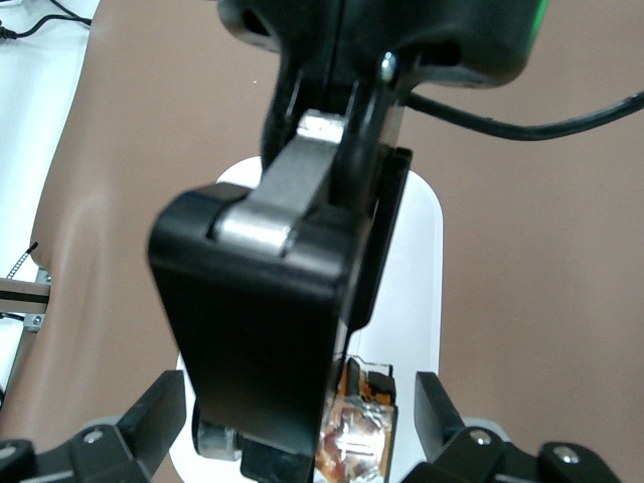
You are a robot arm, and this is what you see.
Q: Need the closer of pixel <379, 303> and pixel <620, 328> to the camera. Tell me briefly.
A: Pixel <379, 303> is nearer the lens.
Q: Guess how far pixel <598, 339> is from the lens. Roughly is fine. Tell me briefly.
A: Approximately 48cm.
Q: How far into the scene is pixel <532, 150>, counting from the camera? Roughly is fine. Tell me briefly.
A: Estimated at 54cm.
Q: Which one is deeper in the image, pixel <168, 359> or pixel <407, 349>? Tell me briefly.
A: Looks like pixel <168, 359>.
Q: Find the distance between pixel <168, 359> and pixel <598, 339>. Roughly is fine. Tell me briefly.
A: I'd say 55cm.
